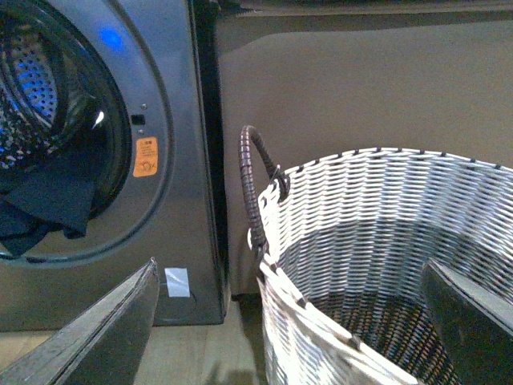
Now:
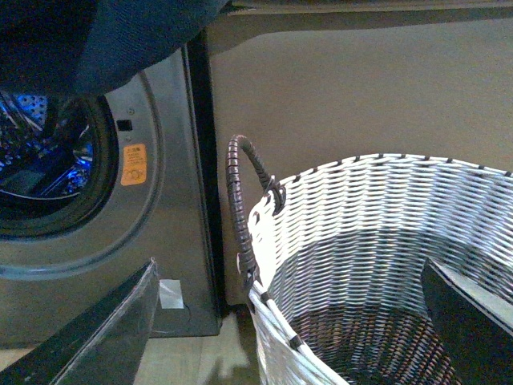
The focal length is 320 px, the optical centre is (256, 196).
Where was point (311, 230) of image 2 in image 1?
[313, 219]
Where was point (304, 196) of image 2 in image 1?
[307, 186]
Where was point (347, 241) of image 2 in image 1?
[347, 231]
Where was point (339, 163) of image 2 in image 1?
[339, 156]
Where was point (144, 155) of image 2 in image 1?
[156, 148]
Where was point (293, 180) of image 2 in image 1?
[297, 171]
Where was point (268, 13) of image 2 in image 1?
[274, 15]
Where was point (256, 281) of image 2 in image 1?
[266, 254]
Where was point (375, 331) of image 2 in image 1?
[373, 318]
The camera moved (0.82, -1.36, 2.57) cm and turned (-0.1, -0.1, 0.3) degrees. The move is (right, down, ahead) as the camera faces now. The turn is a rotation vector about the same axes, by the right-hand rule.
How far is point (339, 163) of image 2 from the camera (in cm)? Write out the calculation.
In image 1: (339, 156)
Lens distortion: small
With the camera's turn undone = (339, 156) rotated by (0.1, 0.1, -0.3) degrees = (339, 155)
Shift in y = 155 - 163 = -8 px, too small to triangulate
Depth ≈ 40.0 cm
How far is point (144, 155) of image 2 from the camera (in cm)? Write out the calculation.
In image 1: (156, 148)
Lens distortion: small
With the camera's turn undone = (156, 148) rotated by (0.1, 0.1, -0.3) degrees = (156, 148)
Shift in x = 156 - 144 = 12 px
Pixels from centre = 156 - 256 = -100 px
Depth = (focal length × move right - pixels from centre × move ahead) / shift = (320 × 0.82 - (-100) × 2.57) / 12 = (262.4 - (-257)) / 12 = 519.4 / 12 = 43.3 cm
